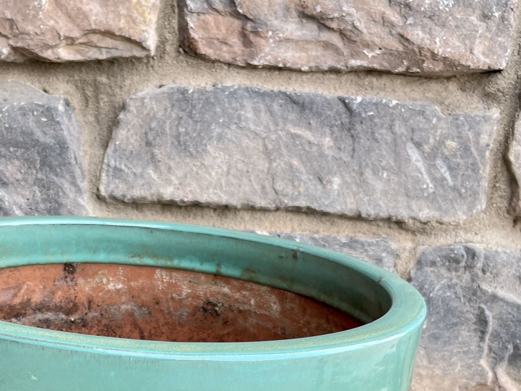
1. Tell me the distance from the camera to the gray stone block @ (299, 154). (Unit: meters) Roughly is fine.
around 1.3 m
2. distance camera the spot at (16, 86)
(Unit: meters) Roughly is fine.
around 1.3 m
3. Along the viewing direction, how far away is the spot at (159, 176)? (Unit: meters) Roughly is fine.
around 1.3 m
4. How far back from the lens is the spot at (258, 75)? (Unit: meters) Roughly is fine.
around 1.3 m
